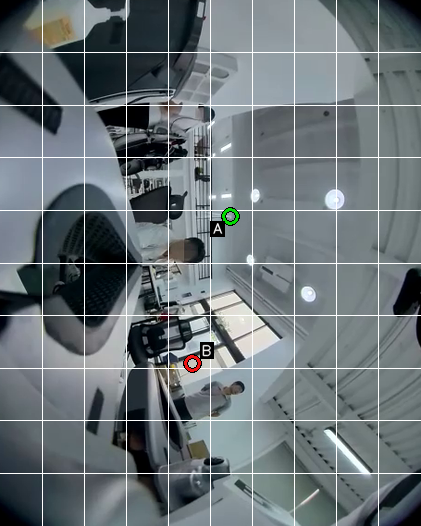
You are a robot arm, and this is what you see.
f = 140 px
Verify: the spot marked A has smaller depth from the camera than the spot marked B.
No
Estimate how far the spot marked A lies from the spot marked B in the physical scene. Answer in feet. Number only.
20.9
